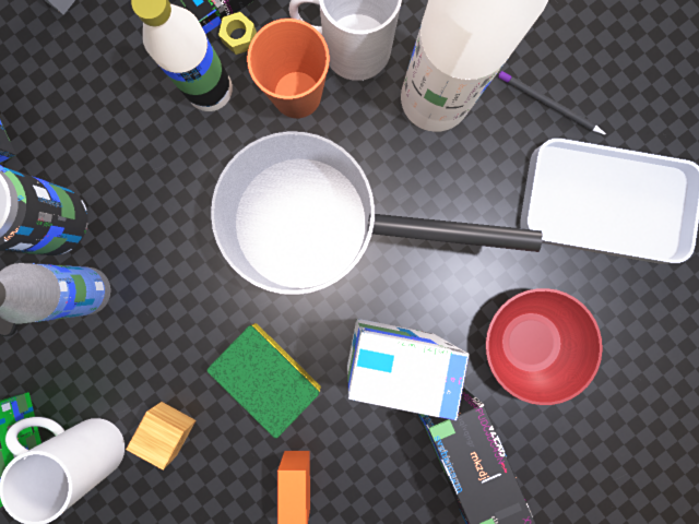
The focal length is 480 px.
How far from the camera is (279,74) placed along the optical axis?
1.934 ft

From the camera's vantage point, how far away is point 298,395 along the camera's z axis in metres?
0.554

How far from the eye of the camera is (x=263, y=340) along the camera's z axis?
1.824 feet

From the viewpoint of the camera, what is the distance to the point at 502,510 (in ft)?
1.595

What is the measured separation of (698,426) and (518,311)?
0.259 meters

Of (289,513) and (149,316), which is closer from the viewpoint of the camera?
(289,513)

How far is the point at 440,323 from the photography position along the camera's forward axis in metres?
0.594

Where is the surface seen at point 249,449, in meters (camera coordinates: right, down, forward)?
(-0.122, 0.227, 0.584)

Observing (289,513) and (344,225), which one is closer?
(289,513)

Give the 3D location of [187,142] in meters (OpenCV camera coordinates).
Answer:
(-0.203, -0.149, 0.599)

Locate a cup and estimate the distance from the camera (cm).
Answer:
[289, 66], 58.6 cm

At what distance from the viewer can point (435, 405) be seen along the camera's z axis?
423 millimetres

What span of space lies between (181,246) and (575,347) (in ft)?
1.610

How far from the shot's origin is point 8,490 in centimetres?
47.4

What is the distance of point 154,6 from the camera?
41.5 centimetres

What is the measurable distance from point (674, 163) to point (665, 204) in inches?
1.97

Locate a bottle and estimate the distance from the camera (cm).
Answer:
(38,293), 45.7 cm

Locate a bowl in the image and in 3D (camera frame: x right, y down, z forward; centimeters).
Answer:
[544,346], at (23.6, 10.2, 59.0)

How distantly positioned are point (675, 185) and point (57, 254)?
30.01 inches
